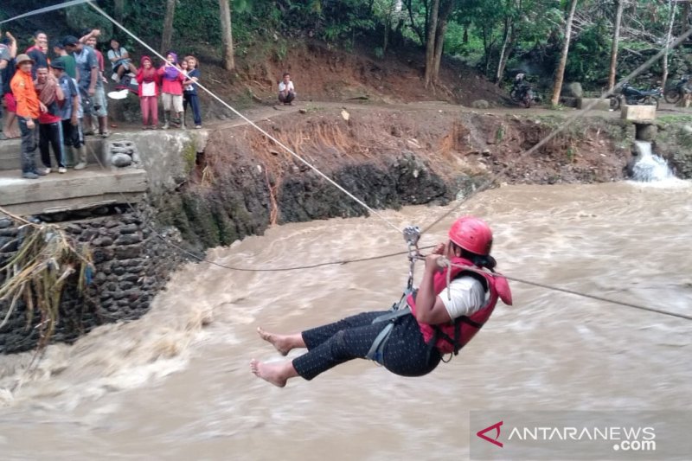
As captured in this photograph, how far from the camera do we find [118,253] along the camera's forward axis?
7.55 meters

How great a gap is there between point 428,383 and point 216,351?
2.33 metres

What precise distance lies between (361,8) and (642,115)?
6856 mm

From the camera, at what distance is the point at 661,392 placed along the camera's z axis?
5059mm

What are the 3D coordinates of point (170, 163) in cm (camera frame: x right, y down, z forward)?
(-239, -92, 892)

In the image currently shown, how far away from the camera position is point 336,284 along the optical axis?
26.7 ft

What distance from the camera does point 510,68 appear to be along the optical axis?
17.3 metres

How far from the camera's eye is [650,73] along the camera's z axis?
1698 cm

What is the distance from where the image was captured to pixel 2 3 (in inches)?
490

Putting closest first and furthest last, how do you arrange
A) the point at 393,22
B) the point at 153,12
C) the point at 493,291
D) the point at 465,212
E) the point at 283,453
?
1. the point at 493,291
2. the point at 283,453
3. the point at 465,212
4. the point at 153,12
5. the point at 393,22

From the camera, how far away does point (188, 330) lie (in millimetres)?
7309

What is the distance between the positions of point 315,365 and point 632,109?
436 inches

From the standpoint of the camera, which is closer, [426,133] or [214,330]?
[214,330]

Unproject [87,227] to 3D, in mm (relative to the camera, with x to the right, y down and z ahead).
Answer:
(-2915, -29, 7371)

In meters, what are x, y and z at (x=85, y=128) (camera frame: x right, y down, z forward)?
(-3.50, -1.37, 8.76)

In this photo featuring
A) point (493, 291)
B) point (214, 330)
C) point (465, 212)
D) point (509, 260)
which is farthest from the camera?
point (465, 212)

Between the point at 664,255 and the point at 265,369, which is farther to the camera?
the point at 664,255

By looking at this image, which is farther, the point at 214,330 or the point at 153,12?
the point at 153,12

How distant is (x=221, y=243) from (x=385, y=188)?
313cm

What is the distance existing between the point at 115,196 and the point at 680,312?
625 cm

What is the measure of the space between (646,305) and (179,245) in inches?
228

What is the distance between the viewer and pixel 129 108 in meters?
10.6

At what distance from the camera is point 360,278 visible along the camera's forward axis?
322 inches
